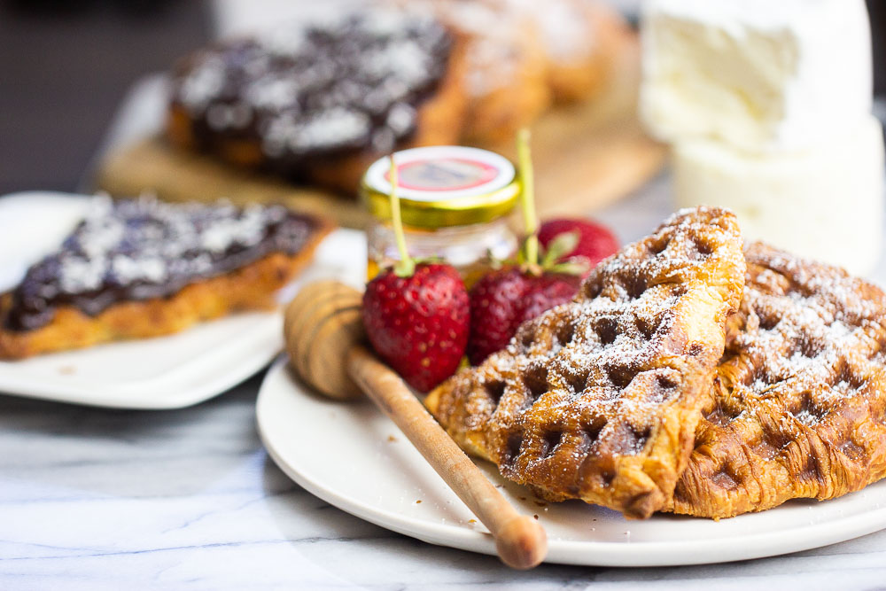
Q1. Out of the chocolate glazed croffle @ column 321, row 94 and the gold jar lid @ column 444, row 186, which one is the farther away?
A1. chocolate glazed croffle

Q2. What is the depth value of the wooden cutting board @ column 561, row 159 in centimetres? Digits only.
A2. 70.3

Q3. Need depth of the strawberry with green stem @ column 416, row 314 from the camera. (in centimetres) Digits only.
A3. 42.8

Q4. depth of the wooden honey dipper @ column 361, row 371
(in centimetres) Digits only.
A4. 43.7

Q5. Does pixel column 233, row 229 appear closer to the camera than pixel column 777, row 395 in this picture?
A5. Nope

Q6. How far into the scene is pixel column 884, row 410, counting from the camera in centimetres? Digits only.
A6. 38.3

